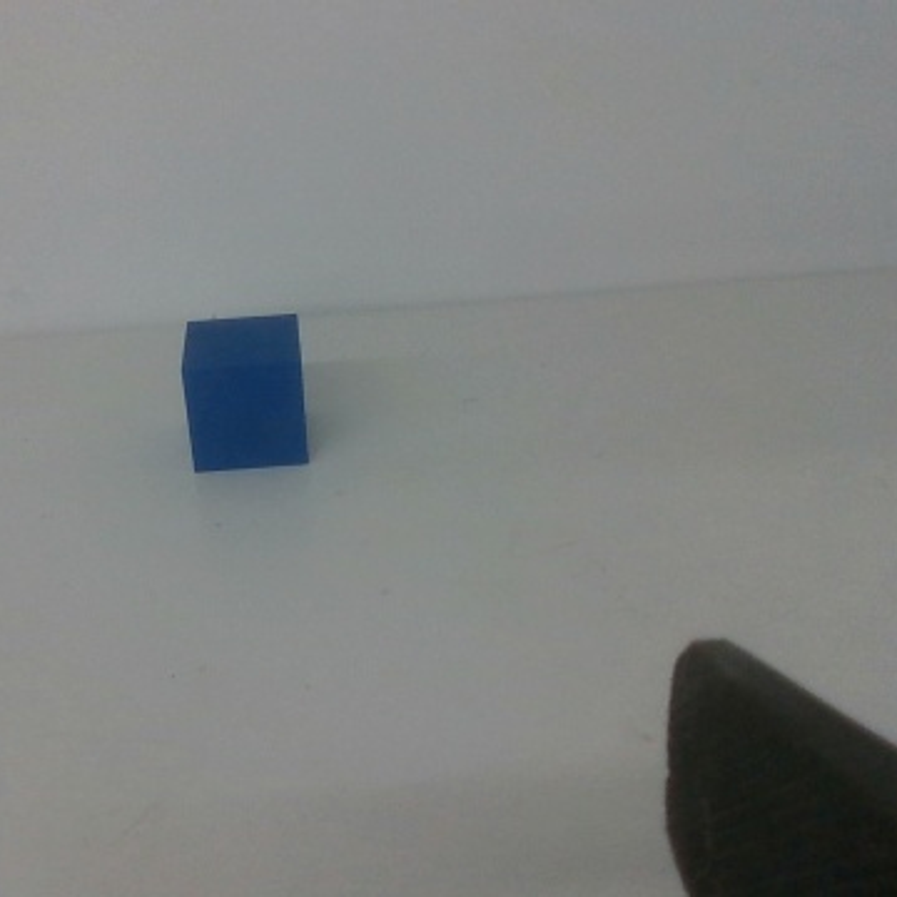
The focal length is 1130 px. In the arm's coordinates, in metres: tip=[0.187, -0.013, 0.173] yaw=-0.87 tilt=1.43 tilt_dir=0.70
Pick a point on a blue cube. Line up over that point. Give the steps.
Blue cube: at (247, 389)
Going straight down, the gripper lands: below the picture
Error right in the picture ≈ -0.030 m
Error up in the picture ≈ 0.337 m
Picture right, in the arm's axes = (cos(yaw), sin(yaw)) = (cos(-0.87), sin(-0.87)) = (0.645, -0.764)
Picture up, in the arm's axes = (-sin(yaw), cos(yaw)) = (0.764, 0.645)
Move = error right · picture right + error up · picture up = -0.030 · (0.645, -0.764) + 0.337 · (0.764, 0.645) = (0.238, 0.240) m
Target = tip + move = (0.187, -0.013) + (0.238, 0.240) = (0.425, 0.227) m
Distance to move = √(0.238² + 0.240²) = 0.338 m
Already lined up (within 0.02 m)? 0.338 ≥ 0.02, so no
